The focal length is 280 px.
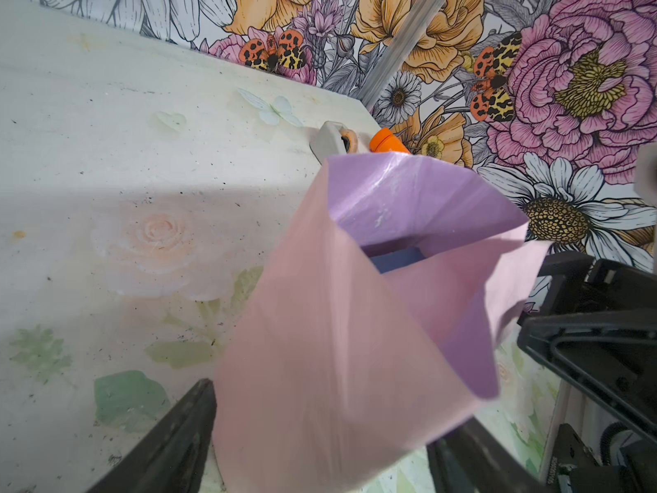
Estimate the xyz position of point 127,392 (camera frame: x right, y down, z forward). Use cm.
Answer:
(-13.0, 8.8, 17.7)

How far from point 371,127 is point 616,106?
0.433 meters

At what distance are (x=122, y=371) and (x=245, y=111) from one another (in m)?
0.365

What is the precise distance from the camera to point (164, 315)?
0.212 m

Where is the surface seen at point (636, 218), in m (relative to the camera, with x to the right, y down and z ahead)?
(0.523, -0.045, 0.488)

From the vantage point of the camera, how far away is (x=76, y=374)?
0.168 m

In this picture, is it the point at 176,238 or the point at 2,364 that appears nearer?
the point at 2,364

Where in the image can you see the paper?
(340, 341)

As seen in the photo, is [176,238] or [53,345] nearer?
[53,345]

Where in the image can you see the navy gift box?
(398, 259)

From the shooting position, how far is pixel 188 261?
0.805ft

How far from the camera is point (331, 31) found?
1.919 feet

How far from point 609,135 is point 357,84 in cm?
53.9

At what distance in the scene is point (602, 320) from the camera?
5.30 inches

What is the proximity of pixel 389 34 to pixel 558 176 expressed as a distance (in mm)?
484

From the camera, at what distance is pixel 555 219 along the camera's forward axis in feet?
1.842

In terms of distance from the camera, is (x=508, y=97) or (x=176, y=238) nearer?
(x=176, y=238)

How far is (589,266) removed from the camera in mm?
196

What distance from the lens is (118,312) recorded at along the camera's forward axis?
197mm
